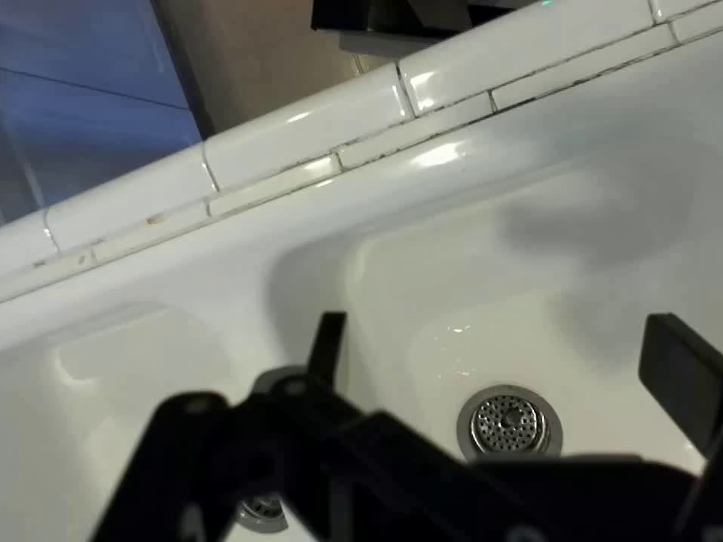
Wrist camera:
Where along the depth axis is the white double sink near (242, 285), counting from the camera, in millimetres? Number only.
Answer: 440
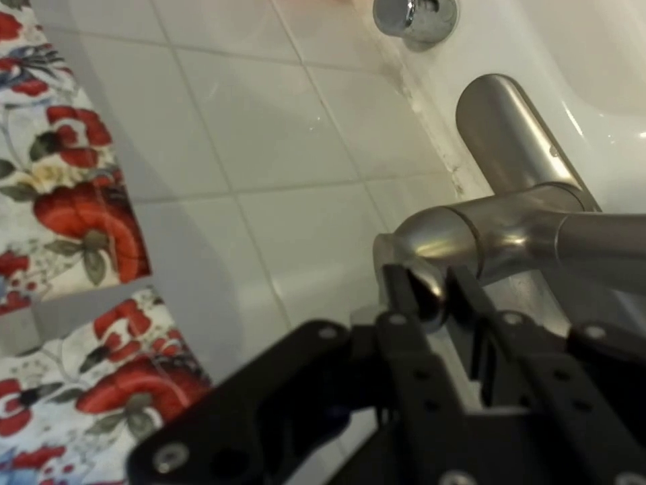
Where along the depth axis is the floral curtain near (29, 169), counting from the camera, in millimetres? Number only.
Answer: 152
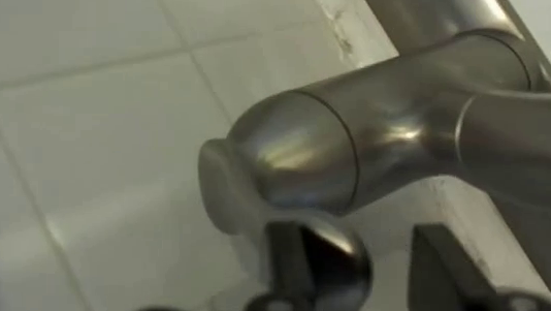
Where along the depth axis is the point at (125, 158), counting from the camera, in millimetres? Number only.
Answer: 309
